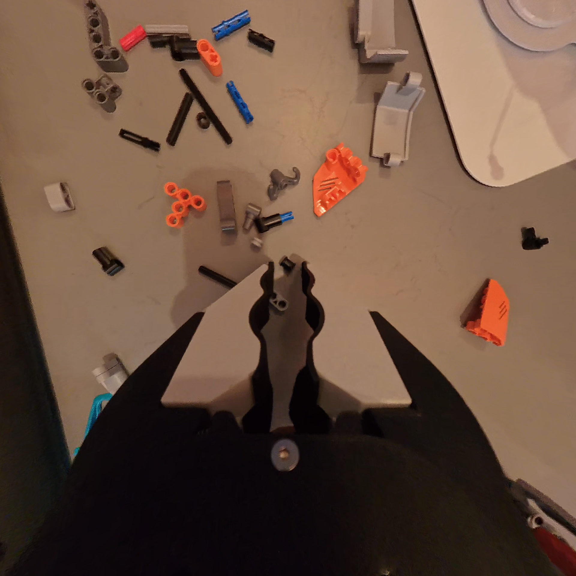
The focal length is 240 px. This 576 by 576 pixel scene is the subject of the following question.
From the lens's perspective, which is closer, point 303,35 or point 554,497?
point 303,35

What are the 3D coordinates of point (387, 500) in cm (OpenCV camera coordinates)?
(1.8, 3.8, 4.3)

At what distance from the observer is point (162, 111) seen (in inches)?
5.67

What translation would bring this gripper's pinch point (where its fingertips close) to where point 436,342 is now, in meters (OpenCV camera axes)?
(0.105, 0.054, 0.019)

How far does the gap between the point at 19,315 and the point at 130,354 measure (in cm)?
6.0

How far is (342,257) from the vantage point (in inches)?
6.33

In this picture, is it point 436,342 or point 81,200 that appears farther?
point 436,342

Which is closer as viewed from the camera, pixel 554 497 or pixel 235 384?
pixel 235 384

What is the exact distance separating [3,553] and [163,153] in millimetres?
235

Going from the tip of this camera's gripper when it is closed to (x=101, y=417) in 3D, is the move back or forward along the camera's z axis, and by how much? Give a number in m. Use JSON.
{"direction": "back", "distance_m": 0.093}

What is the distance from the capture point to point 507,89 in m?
0.161

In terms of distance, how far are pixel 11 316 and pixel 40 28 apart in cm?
16.0

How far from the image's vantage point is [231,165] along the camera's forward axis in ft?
0.492

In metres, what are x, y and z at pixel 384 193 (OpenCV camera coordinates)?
(0.064, -0.063, 0.161)

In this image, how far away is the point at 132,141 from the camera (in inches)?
5.55

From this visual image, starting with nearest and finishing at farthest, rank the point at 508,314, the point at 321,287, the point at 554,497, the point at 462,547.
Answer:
the point at 462,547, the point at 321,287, the point at 508,314, the point at 554,497

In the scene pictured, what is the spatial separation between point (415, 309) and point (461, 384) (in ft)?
0.218

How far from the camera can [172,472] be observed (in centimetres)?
4.7

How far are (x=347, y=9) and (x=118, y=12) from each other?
13.6 cm

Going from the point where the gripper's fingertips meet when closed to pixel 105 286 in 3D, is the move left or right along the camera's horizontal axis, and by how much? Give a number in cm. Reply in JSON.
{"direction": "left", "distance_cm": 11.1}

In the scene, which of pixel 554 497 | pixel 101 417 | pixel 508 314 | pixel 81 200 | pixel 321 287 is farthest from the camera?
pixel 554 497

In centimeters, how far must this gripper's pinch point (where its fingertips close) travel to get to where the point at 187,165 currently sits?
8.6

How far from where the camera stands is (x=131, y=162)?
0.472 feet

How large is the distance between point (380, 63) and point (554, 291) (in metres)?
0.202

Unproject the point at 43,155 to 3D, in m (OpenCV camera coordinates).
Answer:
(-0.140, -0.076, 0.138)

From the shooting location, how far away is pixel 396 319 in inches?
6.59

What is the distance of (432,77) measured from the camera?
6.26 inches
